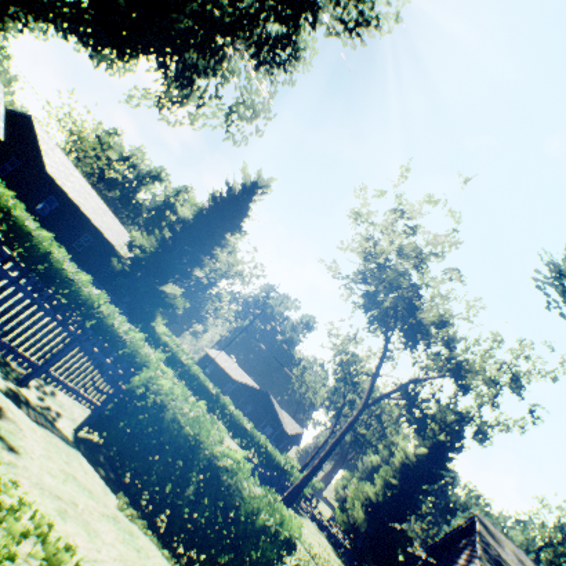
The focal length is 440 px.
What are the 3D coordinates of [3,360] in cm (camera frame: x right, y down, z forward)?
(-619, 174, 978)

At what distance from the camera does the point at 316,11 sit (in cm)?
1538

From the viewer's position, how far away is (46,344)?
7.76m

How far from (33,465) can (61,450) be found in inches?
91.3

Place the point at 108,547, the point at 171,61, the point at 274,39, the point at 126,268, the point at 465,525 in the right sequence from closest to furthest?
the point at 108,547 < the point at 274,39 < the point at 465,525 < the point at 171,61 < the point at 126,268

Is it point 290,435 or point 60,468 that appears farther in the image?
point 290,435

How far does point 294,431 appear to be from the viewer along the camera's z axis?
7096cm

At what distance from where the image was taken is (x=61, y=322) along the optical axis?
7666mm

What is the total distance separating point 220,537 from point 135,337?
12086mm

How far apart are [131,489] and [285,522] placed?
320cm

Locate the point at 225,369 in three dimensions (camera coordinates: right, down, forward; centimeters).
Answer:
(-981, 1488, 7544)

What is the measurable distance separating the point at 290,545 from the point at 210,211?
1365 inches

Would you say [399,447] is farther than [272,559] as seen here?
Yes

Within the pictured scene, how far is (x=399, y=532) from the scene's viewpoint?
3560 centimetres

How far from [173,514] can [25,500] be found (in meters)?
5.88

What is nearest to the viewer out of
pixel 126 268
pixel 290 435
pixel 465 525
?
pixel 465 525

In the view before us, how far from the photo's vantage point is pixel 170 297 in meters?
41.5

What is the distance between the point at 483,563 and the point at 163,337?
129ft

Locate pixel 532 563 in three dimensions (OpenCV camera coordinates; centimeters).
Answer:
(961, 1086, 1680)

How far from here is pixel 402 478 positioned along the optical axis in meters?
36.9

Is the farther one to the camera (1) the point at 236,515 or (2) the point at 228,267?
(2) the point at 228,267

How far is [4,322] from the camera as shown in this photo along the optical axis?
6.89 metres

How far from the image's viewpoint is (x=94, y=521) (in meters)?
4.76
